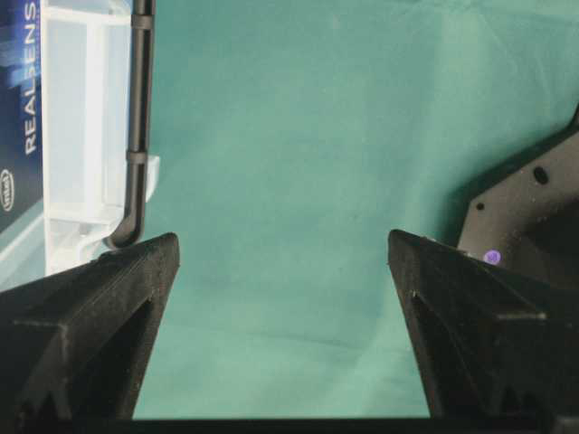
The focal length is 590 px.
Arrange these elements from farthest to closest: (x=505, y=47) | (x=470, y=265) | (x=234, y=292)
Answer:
1. (x=234, y=292)
2. (x=505, y=47)
3. (x=470, y=265)

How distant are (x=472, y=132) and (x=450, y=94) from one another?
27 mm

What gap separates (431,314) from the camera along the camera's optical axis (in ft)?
0.433

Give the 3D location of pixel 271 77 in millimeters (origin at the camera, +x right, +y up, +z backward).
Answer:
(-8, 88, -342)

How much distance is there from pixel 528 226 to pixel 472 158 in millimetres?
54

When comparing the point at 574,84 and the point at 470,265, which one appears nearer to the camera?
the point at 470,265

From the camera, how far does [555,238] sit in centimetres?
35.9

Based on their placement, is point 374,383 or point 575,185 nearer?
point 575,185

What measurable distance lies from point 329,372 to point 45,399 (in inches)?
13.74

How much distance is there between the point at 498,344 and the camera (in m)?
0.094

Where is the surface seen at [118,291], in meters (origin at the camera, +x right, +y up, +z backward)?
(-0.033, -0.012, -0.115)

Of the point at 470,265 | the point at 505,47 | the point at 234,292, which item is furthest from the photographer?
the point at 234,292

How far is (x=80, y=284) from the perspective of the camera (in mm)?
111

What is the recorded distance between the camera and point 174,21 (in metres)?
0.331

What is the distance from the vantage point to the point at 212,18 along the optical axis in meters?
0.331

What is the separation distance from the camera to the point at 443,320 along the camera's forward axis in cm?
12.3

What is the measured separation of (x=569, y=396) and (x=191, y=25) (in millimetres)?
303

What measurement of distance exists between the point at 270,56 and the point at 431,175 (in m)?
0.122

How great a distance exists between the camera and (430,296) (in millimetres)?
129

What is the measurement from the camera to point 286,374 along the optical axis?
0.425 metres

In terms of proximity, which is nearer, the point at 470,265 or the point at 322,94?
the point at 470,265

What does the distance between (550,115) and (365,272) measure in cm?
14.8

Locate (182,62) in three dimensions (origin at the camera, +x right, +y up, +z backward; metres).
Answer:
(-0.060, 0.096, -0.338)
